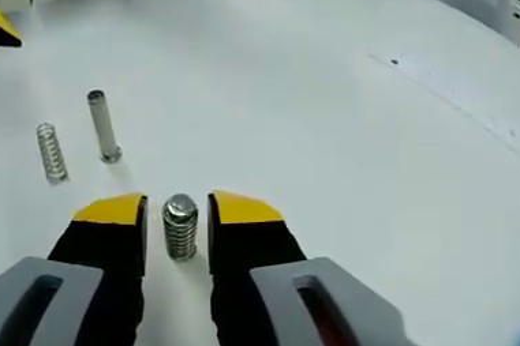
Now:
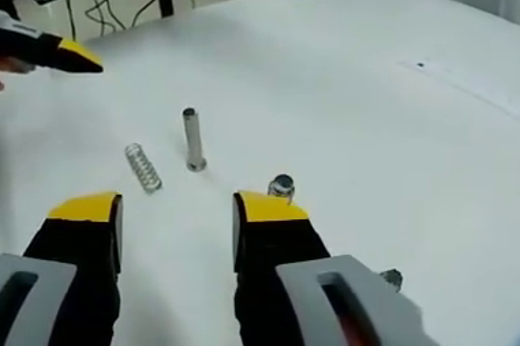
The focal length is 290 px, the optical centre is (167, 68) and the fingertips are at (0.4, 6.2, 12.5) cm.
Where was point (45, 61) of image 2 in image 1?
out of view
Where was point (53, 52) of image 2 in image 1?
out of view
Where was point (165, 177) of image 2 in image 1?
[72, 167]
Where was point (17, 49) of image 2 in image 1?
out of view
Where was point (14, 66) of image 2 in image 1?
out of view
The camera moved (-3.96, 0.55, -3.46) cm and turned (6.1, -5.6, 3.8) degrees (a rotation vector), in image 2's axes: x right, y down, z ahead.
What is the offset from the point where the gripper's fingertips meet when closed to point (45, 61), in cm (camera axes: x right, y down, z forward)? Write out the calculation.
In image 1: out of view, so can't triangulate
Depth: about 25.6 cm
Right of the camera: about -11.4 cm
Down from the camera: about -0.6 cm
From the fingertips = (right, down, depth) - fingertips = (-11.4, -0.6, 25.6) - (0.4, 6.2, 12.5) = (-11.8, -6.8, 13.1) cm
Between the fingers? no
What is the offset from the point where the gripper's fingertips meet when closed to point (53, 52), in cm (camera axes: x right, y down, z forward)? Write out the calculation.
In image 1: out of view, so can't triangulate
Depth: about 25.3 cm
Right of the camera: about -10.5 cm
Down from the camera: about -1.5 cm
From the fingertips = (right, down, depth) - fingertips = (-10.5, -1.5, 25.3) - (0.4, 6.2, 12.5) = (-10.9, -7.7, 12.8) cm
Between the fingers? no
